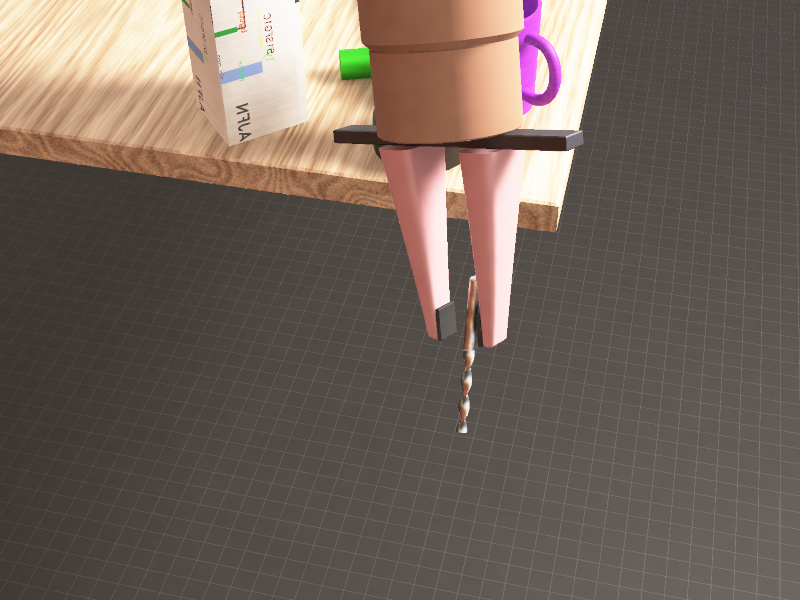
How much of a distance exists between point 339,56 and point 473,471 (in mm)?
814

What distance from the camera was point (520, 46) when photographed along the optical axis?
0.942m

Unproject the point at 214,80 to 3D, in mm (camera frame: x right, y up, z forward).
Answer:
(-149, 176, 934)

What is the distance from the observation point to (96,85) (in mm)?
1034

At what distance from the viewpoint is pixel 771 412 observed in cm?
175.9

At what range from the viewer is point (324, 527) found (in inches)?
63.48

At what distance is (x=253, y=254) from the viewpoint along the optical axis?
6.681ft

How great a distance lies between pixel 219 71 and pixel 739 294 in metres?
1.269

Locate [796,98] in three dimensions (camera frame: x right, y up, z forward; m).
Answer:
(0.810, 0.412, 2.378)

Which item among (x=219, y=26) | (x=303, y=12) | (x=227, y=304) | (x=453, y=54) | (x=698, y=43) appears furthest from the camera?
(x=698, y=43)

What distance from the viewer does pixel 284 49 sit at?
36.70 inches

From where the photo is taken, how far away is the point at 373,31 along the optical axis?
459 mm

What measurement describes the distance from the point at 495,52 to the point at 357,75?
0.582m

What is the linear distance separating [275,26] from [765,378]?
3.826 ft

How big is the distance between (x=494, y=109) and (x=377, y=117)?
5.0 centimetres

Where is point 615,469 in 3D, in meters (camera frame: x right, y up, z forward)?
(0.312, -0.245, 1.682)

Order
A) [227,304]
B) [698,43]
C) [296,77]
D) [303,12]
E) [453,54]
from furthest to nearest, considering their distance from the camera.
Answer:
[698,43], [227,304], [303,12], [296,77], [453,54]

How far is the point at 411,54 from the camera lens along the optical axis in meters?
0.453

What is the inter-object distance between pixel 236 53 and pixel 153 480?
916 millimetres

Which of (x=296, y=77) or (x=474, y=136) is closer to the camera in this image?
(x=474, y=136)

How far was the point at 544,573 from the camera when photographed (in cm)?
155.5

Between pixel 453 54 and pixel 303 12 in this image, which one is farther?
pixel 303 12

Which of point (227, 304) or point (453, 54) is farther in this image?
point (227, 304)
